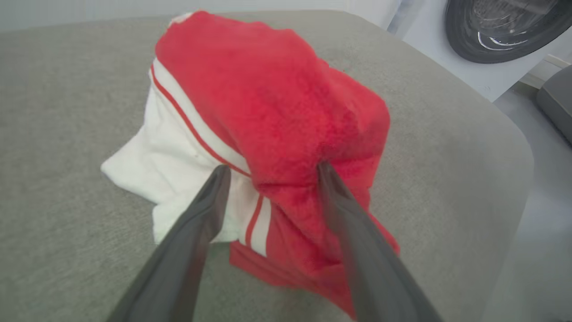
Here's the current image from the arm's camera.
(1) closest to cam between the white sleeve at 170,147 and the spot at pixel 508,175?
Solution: the white sleeve at 170,147
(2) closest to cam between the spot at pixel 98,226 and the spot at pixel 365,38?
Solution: the spot at pixel 98,226
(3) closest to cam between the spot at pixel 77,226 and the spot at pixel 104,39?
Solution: the spot at pixel 77,226
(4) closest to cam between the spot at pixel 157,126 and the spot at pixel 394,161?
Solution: the spot at pixel 157,126
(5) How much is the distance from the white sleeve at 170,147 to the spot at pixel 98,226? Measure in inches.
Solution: 2.3 inches
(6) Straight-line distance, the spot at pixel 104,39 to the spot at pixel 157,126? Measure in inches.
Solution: 7.9 inches
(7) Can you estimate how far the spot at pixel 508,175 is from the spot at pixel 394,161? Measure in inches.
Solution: 7.3 inches
